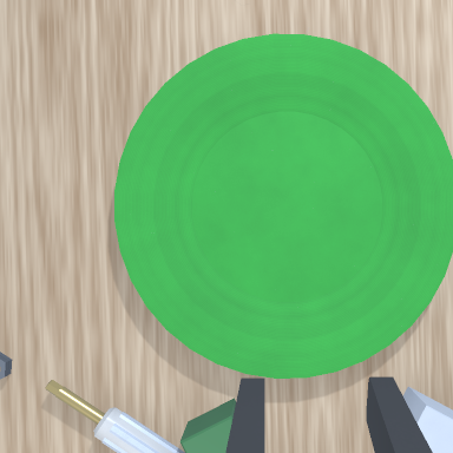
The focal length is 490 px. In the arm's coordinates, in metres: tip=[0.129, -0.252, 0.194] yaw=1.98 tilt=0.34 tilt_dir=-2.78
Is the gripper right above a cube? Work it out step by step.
Cube: at (441, 425)
Spot straight below the gripper: (283, 296)
Offset right in the picture ≈ 0.111 m
Offset up in the picture ≈ -0.088 m
Picture right, in the arm's axes = (cos(yaw), sin(yaw)) = (cos(1.98), sin(1.98)) = (-0.398, 0.917)
Picture up, in the arm's axes = (-sin(yaw), cos(yaw)) = (-0.917, -0.398)
Move = offset right × picture right + offset up × picture up = 0.111 × (-0.398, 0.917) + (-0.088) × (-0.917, -0.398) = (0.037, 0.137) m
Goal = tip + move = (0.129, -0.252) + (0.037, 0.137) = (0.166, -0.115) m
Length of the move = √(0.037² + 0.137²) = 0.142 m
Lined up (within 0.02 m)? 0.142 ≥ 0.02, so no
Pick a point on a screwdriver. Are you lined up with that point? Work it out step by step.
Screwdriver: at (115, 426)
Spot straight below the gripper: (283, 296)
Offset right in the picture ≈ -0.126 m
Offset up in the picture ≈ -0.092 m
Picture right, in the arm's axes = (cos(yaw), sin(yaw)) = (cos(1.98), sin(1.98)) = (-0.398, 0.917)
Picture up, in the arm's axes = (-sin(yaw), cos(yaw)) = (-0.917, -0.398)
Move = offset right × picture right + offset up × picture up = -0.126 × (-0.398, 0.917) + (-0.092) × (-0.917, -0.398) = (0.135, -0.079) m
Goal = tip + move = (0.129, -0.252) + (0.135, -0.079) = (0.264, -0.331) m
Length of the move = √(0.135² + (-0.079)²) = 0.156 m
Lined up (within 0.02 m)? 0.156 ≥ 0.02, so no
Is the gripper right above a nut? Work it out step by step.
Nut: at (4, 367)
Spot straight below the gripper: (283, 296)
Offset right in the picture ≈ -0.214 m
Offset up in the picture ≈ -0.051 m
Picture right, in the arm's axes = (cos(yaw), sin(yaw)) = (cos(1.98), sin(1.98)) = (-0.398, 0.917)
Picture up, in the arm's axes = (-sin(yaw), cos(yaw)) = (-0.917, -0.398)
Move = offset right × picture right + offset up × picture up = -0.214 × (-0.398, 0.917) + (-0.051) × (-0.917, -0.398) = (0.132, -0.176) m
Goal = tip + move = (0.129, -0.252) + (0.132, -0.176) = (0.261, -0.428) m
Length of the move = √(0.132² + (-0.176)²) = 0.220 m
Lined up (within 0.02 m)? 0.220 ≥ 0.02, so no
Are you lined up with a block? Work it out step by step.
Block: at (209, 431)
Spot straight below the gripper: (283, 296)
Offset right in the picture ≈ -0.055 m
Offset up in the picture ≈ -0.091 m
Picture right, in the arm's axes = (cos(yaw), sin(yaw)) = (cos(1.98), sin(1.98)) = (-0.398, 0.917)
Picture up, in the arm's axes = (-sin(yaw), cos(yaw)) = (-0.917, -0.398)
Move = offset right × picture right + offset up × picture up = -0.055 × (-0.398, 0.917) + (-0.091) × (-0.917, -0.398) = (0.105, -0.014) m
Goal = tip + move = (0.129, -0.252) + (0.105, -0.014) = (0.234, -0.266) m
Length of the move = √(0.105² + (-0.014)²) = 0.106 m
Lined up (within 0.02 m)? 0.106 ≥ 0.02, so no
